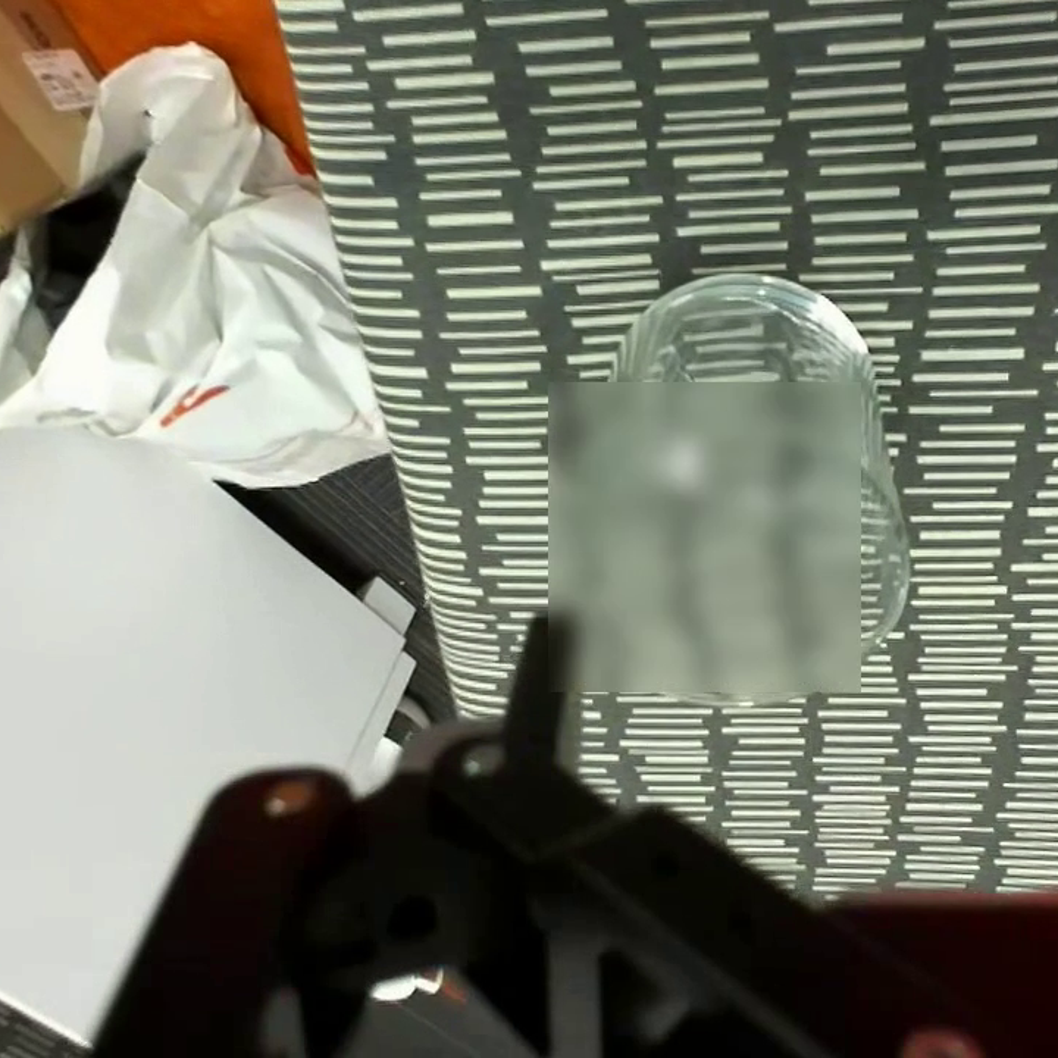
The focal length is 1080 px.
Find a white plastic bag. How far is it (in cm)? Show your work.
Pixel: (203, 362)
Opposite edges: (174, 451), (246, 107)
Apparent size = √((246 - 174)² + (451 - 107)²) = 351 px
Real size ≈ 26.4 cm
Distance = focal length · real size / apparent size = 1080 · 26.4 / 351 = 81.2 cm
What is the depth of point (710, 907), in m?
0.086
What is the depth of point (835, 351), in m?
0.304
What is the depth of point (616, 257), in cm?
29.6
